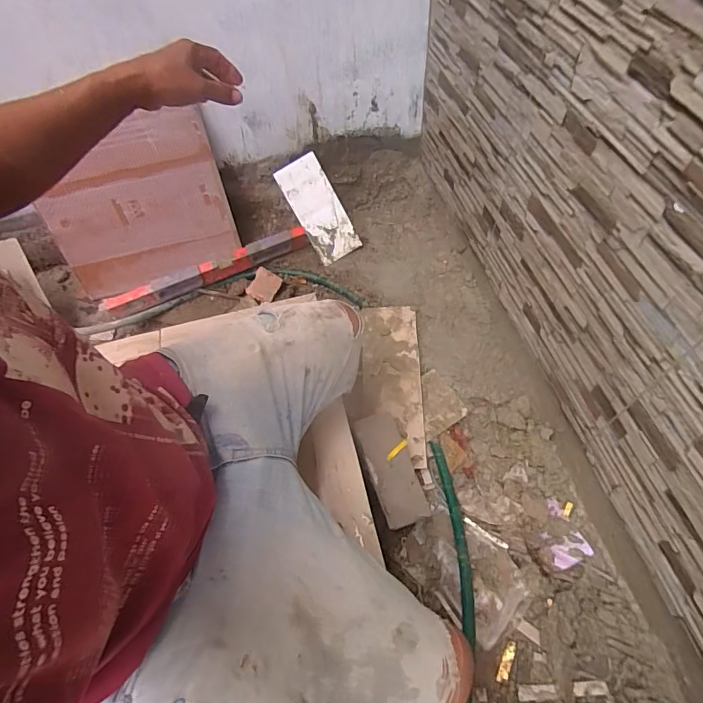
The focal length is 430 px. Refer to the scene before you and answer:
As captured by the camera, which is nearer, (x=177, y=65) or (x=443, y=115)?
(x=177, y=65)

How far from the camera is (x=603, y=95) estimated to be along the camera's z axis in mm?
477

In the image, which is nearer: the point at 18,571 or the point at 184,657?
the point at 18,571

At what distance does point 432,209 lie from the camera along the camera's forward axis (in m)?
1.100

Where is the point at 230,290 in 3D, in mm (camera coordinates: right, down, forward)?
(-302, -150, 1079)

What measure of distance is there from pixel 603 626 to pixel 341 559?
48.3 cm

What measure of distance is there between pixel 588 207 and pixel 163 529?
0.589 meters

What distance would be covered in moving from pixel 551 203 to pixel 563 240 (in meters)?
0.056

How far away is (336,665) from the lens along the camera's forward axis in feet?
1.333

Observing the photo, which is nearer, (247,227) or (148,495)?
(148,495)

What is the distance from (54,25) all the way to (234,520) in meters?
0.875

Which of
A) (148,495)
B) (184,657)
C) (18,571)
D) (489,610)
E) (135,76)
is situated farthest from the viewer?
(489,610)

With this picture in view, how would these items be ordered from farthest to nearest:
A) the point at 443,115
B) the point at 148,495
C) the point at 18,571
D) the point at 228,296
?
the point at 228,296 → the point at 443,115 → the point at 148,495 → the point at 18,571

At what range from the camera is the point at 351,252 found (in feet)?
3.596

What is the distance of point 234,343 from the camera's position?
22.45 inches

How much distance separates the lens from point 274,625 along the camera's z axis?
41.2cm

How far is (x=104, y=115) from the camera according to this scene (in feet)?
1.579

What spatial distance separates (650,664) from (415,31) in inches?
45.49

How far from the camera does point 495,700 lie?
640 millimetres

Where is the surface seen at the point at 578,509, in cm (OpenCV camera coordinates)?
(38.6, 26.9, 73.9)

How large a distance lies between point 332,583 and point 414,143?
3.210ft

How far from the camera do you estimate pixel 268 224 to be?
1.136 m

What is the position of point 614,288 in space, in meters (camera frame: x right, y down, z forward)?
(0.324, -0.078, 0.534)
